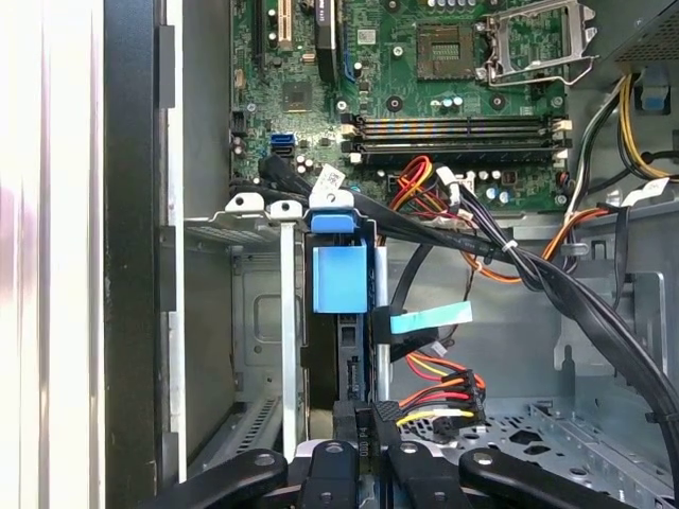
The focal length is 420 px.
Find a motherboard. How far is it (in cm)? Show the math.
Location: (362, 87)
Edge pixels: (233, 106), (566, 106)
Apparent size = 566 - 233 = 333 px
Physical size ≈ 24.3 cm
Depth = focal length · physical size / apparent size = 420 · 24.3 / 333 = 30.6 cm
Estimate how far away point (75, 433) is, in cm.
32.4
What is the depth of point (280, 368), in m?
0.317
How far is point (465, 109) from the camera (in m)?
0.306
